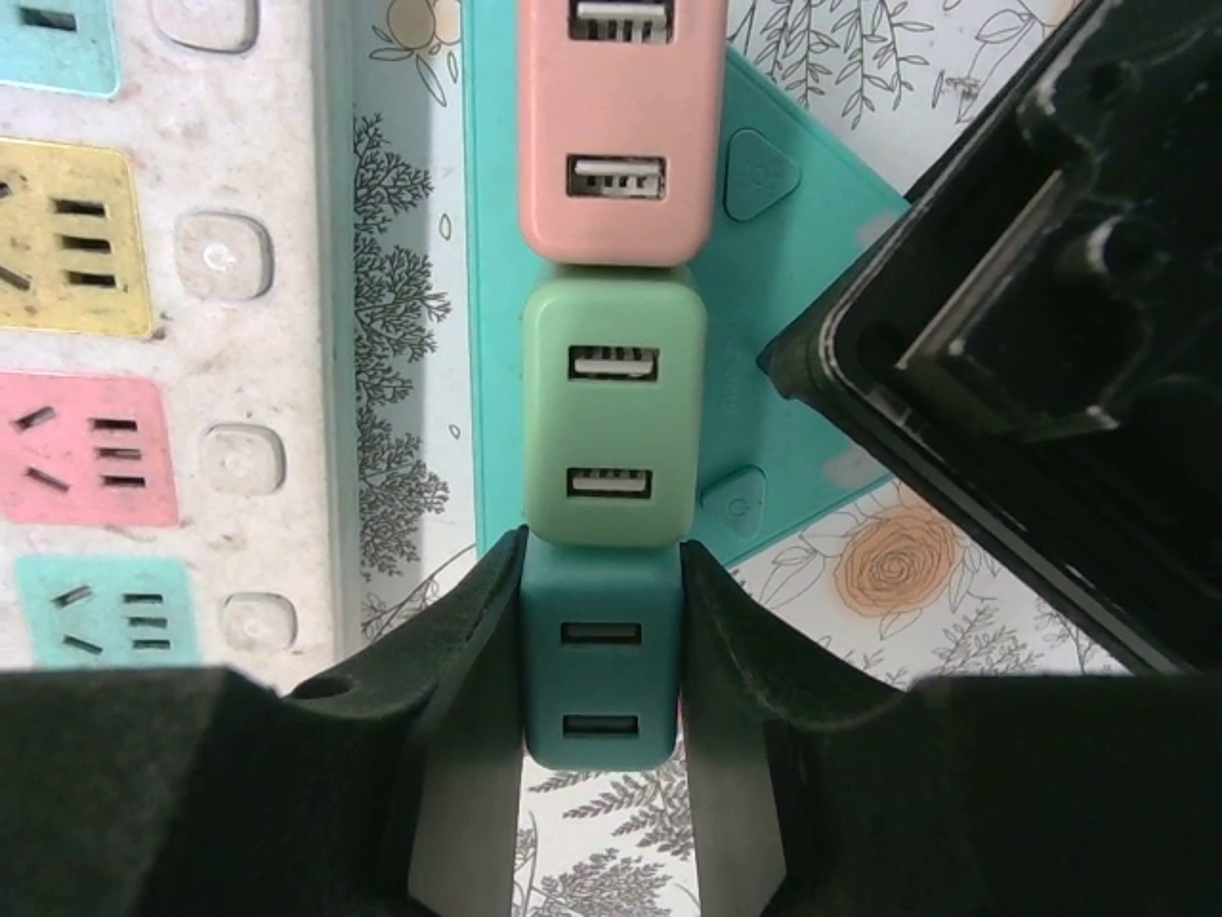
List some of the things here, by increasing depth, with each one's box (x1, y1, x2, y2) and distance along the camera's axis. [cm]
black plastic box: [760, 0, 1222, 671], 5.3 cm
pink block: [519, 0, 727, 267], 9.2 cm
green block: [523, 267, 706, 548], 10.4 cm
white power strip: [0, 0, 361, 688], 12.9 cm
teal plastic base: [464, 2, 907, 564], 13.7 cm
pink block: [0, 373, 179, 527], 15.0 cm
teal plastic base: [17, 558, 200, 669], 16.5 cm

